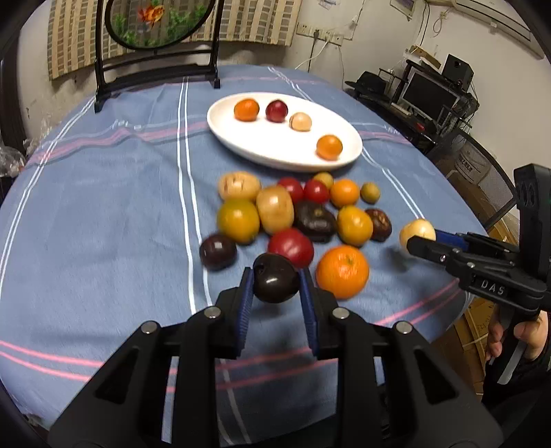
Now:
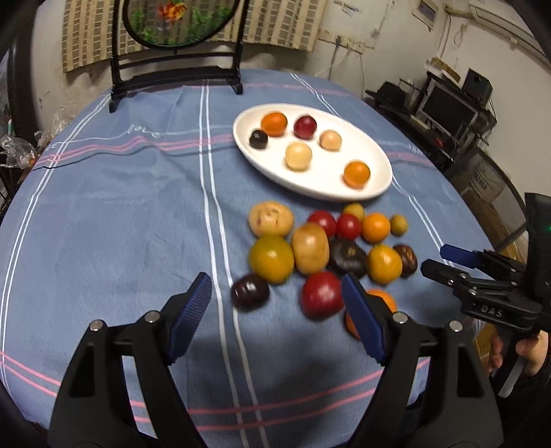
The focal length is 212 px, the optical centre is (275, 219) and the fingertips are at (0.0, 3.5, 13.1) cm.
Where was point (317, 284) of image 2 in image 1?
[282, 240]
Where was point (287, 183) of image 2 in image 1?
[257, 157]
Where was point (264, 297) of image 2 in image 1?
[231, 255]
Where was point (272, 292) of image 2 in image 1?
[240, 252]
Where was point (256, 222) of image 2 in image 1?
[223, 187]
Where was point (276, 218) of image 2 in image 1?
[241, 183]
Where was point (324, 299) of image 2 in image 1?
[288, 253]
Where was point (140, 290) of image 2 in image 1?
[119, 256]
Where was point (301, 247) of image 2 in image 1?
[264, 205]
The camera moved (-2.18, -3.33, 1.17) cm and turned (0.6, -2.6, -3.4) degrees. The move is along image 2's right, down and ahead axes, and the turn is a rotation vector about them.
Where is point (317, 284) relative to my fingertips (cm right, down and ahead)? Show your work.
Match in image 1: (282, 240)
Lens distortion: too large to triangulate
Estimated depth ≈ 15.6 cm
Right of the camera ≈ 3.3 cm
Down from the camera ≈ 5.1 cm
From the fingertips = (right, down, depth) − fingertips = (3.3, 5.1, 15.6) − (0.0, 3.5, 13.1) = (3.3, 1.6, 2.5) cm
If I closed now, would that point be between the fingertips? no
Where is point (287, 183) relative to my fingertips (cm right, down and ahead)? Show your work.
Match in image 1: (257, 157)
Lens distortion: too large to triangulate
Estimated depth ≈ 23.1 cm
Right of the camera = (x − centre x) × depth ÷ focal length = (287 − 275) × 23.1 ÷ 212 = 1.3 cm
Down from the camera = (y − centre y) × depth ÷ focal length = (183 − 219) × 23.1 ÷ 212 = -3.9 cm
From the fingertips = (right, down, depth) − fingertips = (1.3, -3.9, 23.1) − (0.0, 3.5, 13.1) = (1.3, -7.4, 10.0) cm
If I closed now, would that point be between the fingertips? no
